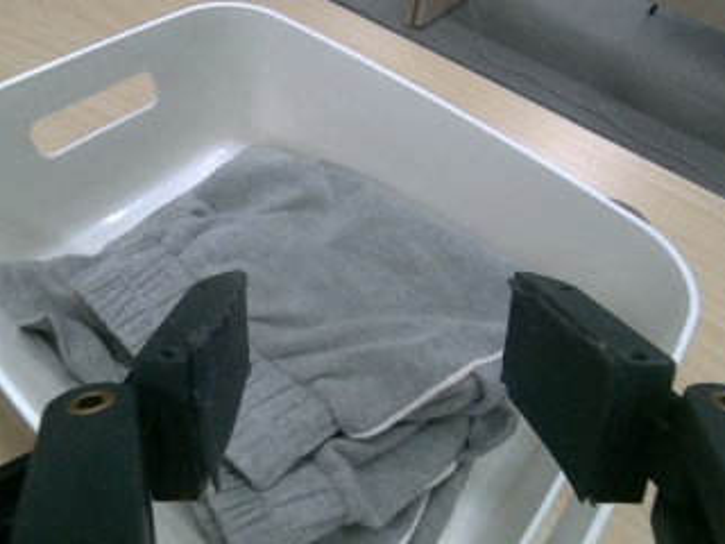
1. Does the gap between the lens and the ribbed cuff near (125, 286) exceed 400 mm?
No.
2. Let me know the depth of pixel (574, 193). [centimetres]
Approx. 21.6 cm.
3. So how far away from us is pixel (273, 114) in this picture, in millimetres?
Approx. 307 mm.
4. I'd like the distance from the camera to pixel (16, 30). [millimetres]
Approx. 379 mm.
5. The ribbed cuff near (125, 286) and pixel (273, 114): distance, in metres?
Approx. 0.148 m.
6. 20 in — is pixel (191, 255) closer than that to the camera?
Yes.
